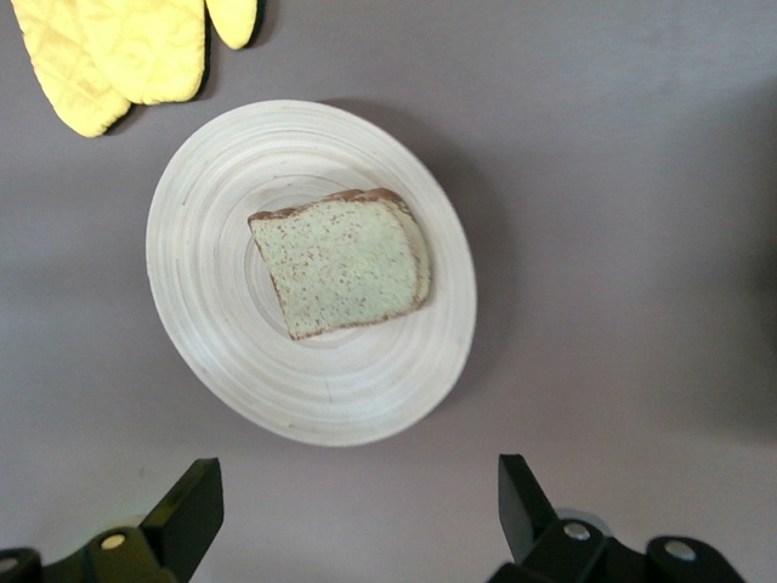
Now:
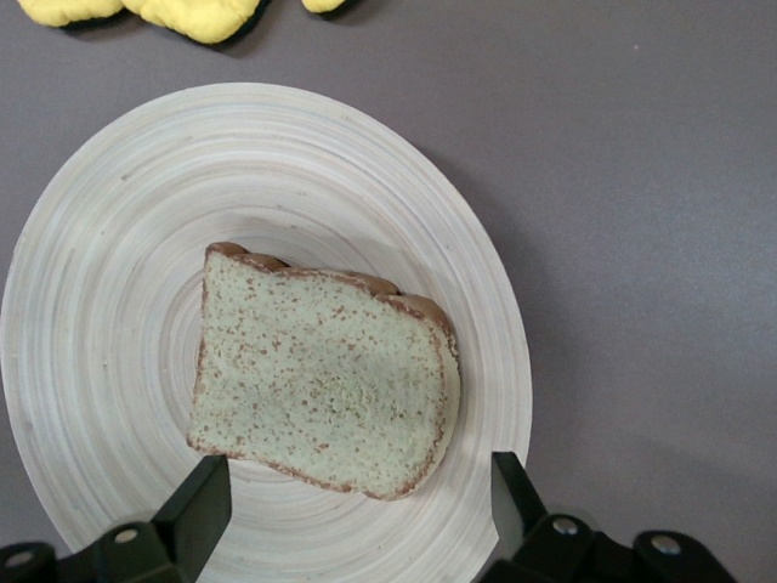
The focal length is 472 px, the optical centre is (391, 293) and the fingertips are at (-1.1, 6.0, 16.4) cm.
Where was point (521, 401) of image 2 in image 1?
[453, 220]
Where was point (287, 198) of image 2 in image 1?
[276, 169]
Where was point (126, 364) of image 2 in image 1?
[237, 313]
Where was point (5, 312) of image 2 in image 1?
[160, 311]
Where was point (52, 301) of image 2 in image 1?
[181, 294]
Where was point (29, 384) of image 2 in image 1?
[192, 347]
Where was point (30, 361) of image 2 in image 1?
[187, 333]
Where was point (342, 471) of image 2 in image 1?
[379, 309]
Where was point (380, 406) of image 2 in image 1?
[380, 261]
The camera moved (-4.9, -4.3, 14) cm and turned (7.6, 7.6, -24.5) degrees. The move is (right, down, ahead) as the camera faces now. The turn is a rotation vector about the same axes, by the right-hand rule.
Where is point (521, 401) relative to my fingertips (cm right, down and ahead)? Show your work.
Same point in image 1: (453, 220)
Lens distortion: small
With the camera's turn undone = (453, 220) rotated by (-7.6, -7.6, 24.5) degrees = (403, 300)
Shift in x = 403 - 521 = -118 px
Pixels from centre = 403 - 391 = 12 px
Depth = (focal length * move right - pixels from centre * move ahead) / shift = (472 * (-4.9) - 12 * 14) / (-118) = (-2312.8 - 168) / (-118) = -2480.8 / (-118) = 21.0 cm
Right of the camera = (x - centre x) * depth / focal length = (521 - 391) * 21.0 / 472 = 5.8 cm
Down from the camera = (y - centre y) * depth / focal length = (401 - 293) * 21.0 / 472 = 4.8 cm
Offset = (right, down, depth) - fingertips = (5.8, 4.8, 21.0) - (-1.1, 6.0, 16.4) = (6.9, -1.2, 4.6) cm
Between the fingers? no
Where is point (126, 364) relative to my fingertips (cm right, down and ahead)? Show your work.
Same point in image 1: (237, 313)
Lens distortion: small
With the camera's turn undone = (237, 313) rotated by (-7.6, -7.6, 24.5) degrees = (157, 293)
Shift in y = 293 - 364 = -71 px
Pixels from centre = 293 - 293 = 0 px
Depth = (focal length * move down - pixels from centre * move ahead) / shift = (472 * (-4.3) - 0 * 14) / (-71) = (-2029.6 - 0) / (-71) = -2029.6 / (-71) = 28.6 cm
Right of the camera: about -16.2 cm
Down from the camera: about 4.4 cm
Offset = (right, down, depth) - fingertips = (-16.2, 4.4, 28.6) - (-1.1, 6.0, 16.4) = (-15.1, -1.6, 12.2) cm
Between the fingers? no
